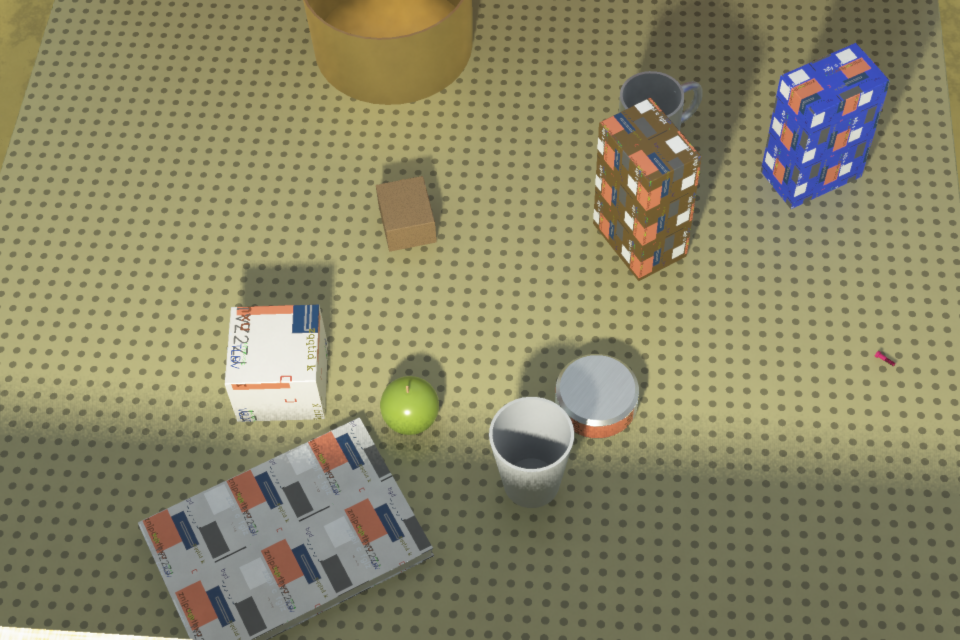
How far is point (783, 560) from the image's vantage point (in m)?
1.468

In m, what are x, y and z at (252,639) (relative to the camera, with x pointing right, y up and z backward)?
(-0.215, -0.301, -1.421)

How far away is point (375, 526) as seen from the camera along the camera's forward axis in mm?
1480

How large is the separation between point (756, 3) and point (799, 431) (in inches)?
23.58

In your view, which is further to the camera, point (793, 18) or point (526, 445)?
point (793, 18)

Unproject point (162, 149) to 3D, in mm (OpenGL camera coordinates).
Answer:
(-372, 200, -1766)

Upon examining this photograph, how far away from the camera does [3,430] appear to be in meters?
1.571

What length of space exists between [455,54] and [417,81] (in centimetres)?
5.6

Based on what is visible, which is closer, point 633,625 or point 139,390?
point 633,625

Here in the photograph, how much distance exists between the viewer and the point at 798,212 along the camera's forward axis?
5.548ft

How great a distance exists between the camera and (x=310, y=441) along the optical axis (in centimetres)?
153.3

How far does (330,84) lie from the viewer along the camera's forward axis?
5.948 ft

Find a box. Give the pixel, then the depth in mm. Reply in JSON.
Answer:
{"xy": [277, 363], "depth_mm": 1512}

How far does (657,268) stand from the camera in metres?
1.647

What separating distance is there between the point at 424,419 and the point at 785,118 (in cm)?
50.6

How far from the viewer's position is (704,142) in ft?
5.737

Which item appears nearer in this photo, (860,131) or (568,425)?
(568,425)

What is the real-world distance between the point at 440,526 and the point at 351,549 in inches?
3.66
